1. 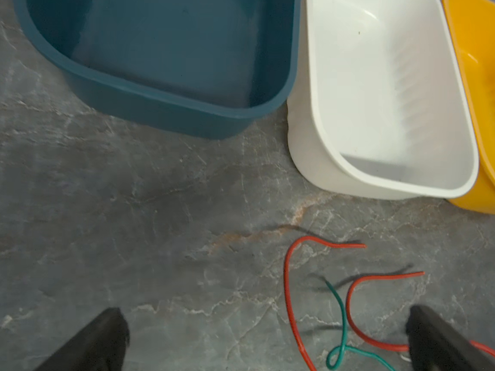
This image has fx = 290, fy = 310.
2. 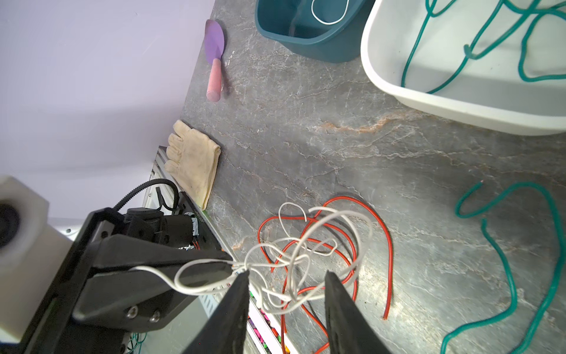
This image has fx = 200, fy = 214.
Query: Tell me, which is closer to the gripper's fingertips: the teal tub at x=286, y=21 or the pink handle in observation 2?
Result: The teal tub
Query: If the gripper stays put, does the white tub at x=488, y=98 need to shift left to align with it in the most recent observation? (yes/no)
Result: Yes
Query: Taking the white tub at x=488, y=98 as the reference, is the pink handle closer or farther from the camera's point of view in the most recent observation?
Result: Farther
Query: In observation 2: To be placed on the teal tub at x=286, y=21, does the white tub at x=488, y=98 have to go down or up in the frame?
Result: Up
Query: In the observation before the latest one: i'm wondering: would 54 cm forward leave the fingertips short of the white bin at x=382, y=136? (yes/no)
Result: No
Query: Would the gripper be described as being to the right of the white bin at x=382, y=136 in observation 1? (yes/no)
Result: No
